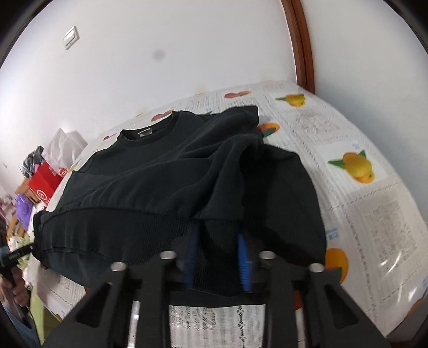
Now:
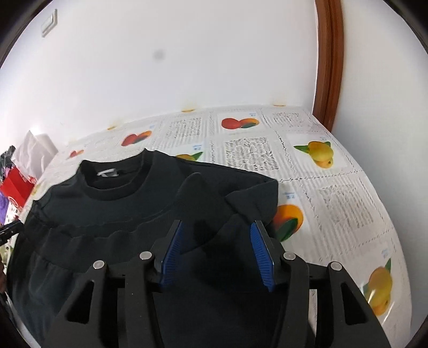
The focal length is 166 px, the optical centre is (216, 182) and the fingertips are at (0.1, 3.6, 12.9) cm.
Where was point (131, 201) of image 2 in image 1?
[165, 138]
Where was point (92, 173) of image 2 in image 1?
[131, 136]
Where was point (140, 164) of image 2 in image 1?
[171, 118]
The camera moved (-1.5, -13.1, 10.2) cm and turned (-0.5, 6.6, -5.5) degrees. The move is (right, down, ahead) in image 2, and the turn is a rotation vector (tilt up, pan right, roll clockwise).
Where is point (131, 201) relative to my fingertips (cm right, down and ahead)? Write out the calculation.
In image 1: (165, 138)
Lens distortion: too large to triangulate
Estimated depth ≈ 20.7 cm
Right of the camera ≈ -11.9 cm
Down from the camera ≈ 2.6 cm
From the fingertips = (right, down, depth) - fingertips = (-11.9, 2.6, 20.7) - (0.1, 3.6, 12.9) = (-12.0, -1.0, 7.8) cm
Is that point where the fingertips would close? no
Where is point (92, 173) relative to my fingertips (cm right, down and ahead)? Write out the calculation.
In image 1: (131, 136)
Lens distortion: too large to triangulate
Estimated depth ≈ 24.7 cm
Right of the camera ≈ -23.5 cm
Down from the camera ≈ -1.7 cm
From the fingertips = (right, down, depth) - fingertips = (-23.5, -1.7, 24.7) - (0.1, 3.6, 12.9) = (-23.6, -5.3, 11.8) cm
Is that point where the fingertips would close? no
